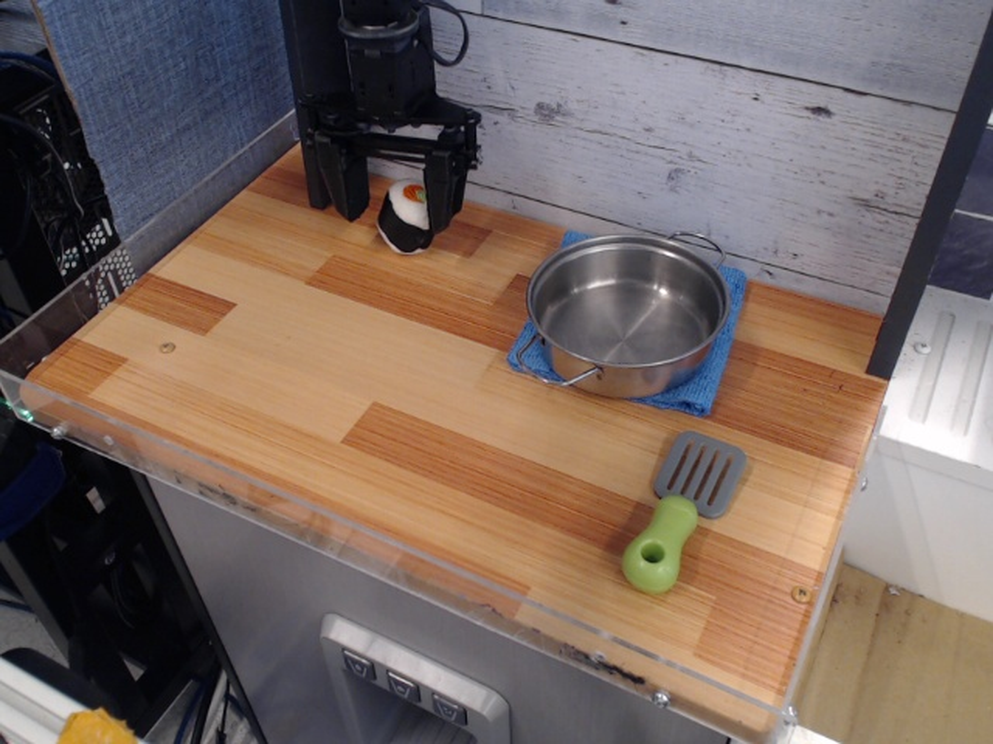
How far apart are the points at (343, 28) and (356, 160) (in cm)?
8.5
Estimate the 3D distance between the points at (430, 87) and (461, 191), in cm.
5.8
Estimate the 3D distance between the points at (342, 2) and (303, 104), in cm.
7.0
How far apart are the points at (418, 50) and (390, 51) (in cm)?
2.9
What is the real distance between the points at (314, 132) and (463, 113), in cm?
8.9
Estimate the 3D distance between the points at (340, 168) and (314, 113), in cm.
3.2
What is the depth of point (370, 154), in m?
0.514
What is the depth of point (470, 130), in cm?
48.8
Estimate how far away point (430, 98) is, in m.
0.505
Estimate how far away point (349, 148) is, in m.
0.516
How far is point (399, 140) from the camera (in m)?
0.509
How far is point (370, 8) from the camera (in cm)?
45.3
